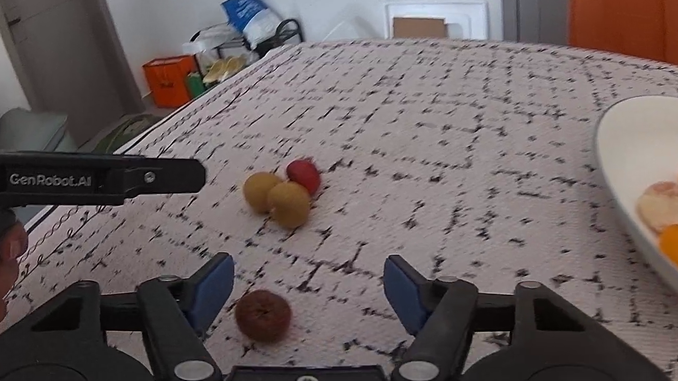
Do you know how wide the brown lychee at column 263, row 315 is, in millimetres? 27 mm
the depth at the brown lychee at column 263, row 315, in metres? 0.160 m
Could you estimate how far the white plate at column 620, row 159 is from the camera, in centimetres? 17.3 cm
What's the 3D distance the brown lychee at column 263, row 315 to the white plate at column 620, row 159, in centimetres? 21.9 cm
